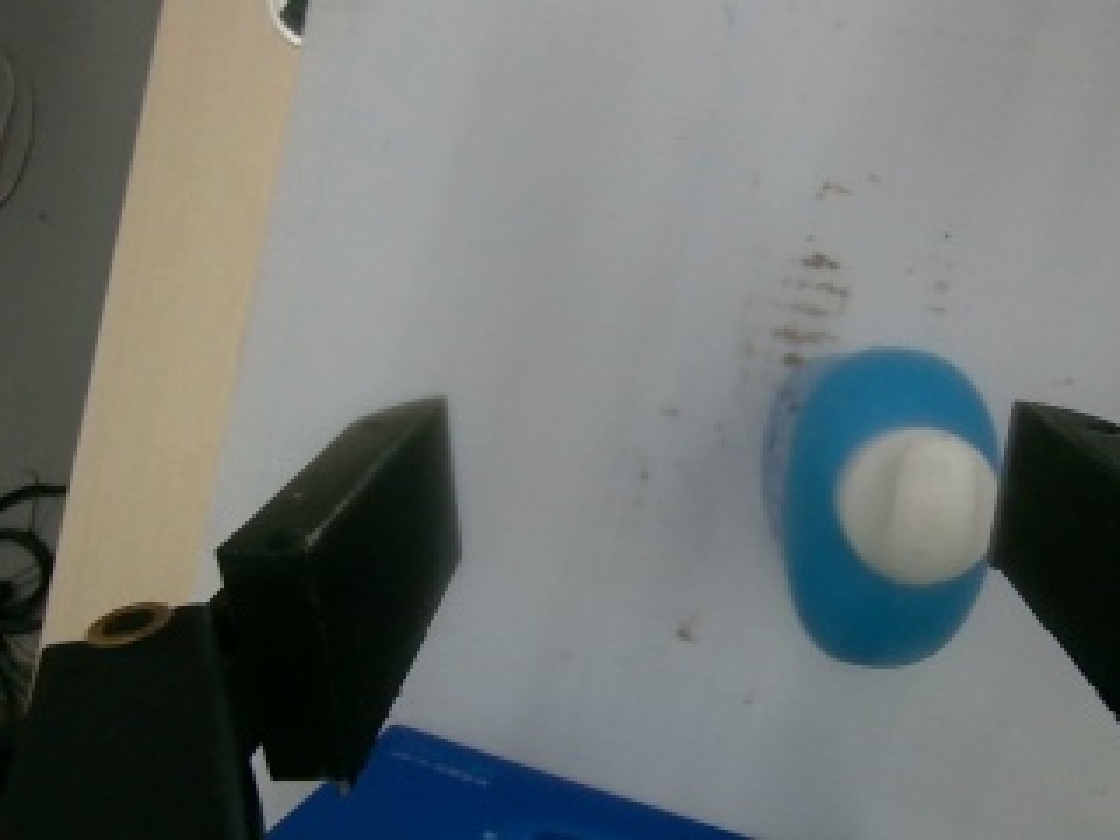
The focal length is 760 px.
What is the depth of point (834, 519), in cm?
16.8
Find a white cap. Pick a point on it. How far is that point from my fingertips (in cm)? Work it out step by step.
Where the fingertips would meet: at (720, 464), depth ≈ 11.2 cm
White cap: at (915, 488), depth ≈ 15.0 cm
Ahead = object depth - fingertip depth = 15.0 - 11.2 = 3.8 cm
Right of the fingertips ≈ 4.2 cm
Down from the fingertips ≈ 0.7 cm
Distance = √(ahead² + right² + down²) = √(3.8² + 4.2² + 0.7²) = 5.7 cm
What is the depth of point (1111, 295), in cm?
32.7
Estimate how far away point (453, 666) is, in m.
0.36
